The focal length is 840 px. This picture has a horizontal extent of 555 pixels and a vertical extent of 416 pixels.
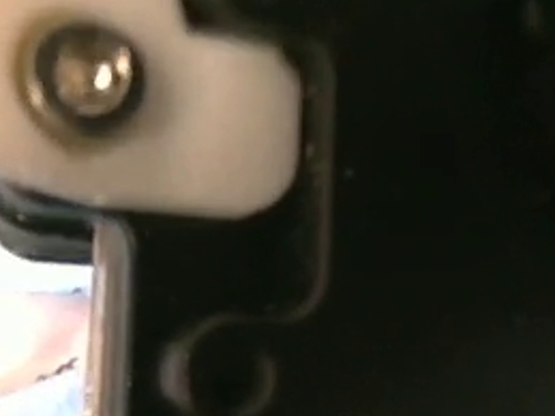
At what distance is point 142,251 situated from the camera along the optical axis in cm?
4.4

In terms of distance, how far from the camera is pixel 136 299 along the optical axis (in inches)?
1.74

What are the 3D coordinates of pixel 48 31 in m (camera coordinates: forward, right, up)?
(0.042, -0.011, 0.008)

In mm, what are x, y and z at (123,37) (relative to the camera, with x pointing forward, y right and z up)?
(43, -7, 8)

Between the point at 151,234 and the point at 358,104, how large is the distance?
0.041 ft

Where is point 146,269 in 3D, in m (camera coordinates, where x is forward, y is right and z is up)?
(0.044, -0.007, -0.003)

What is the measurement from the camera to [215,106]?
0.144 ft

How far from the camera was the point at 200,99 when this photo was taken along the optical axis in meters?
0.044

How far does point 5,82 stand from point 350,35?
0.054 feet

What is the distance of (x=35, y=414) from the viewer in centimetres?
22.4

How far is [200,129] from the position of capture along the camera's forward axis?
44 millimetres

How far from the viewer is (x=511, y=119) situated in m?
0.045

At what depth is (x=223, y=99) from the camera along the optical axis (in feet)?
0.144

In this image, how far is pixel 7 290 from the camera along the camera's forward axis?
0.301 metres
